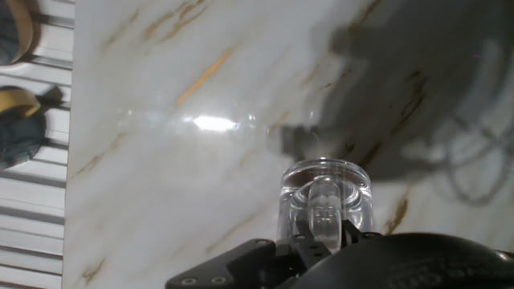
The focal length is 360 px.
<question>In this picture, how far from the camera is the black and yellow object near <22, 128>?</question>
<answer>0.386 metres</answer>
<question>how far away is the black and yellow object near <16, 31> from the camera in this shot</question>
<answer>0.366 metres</answer>
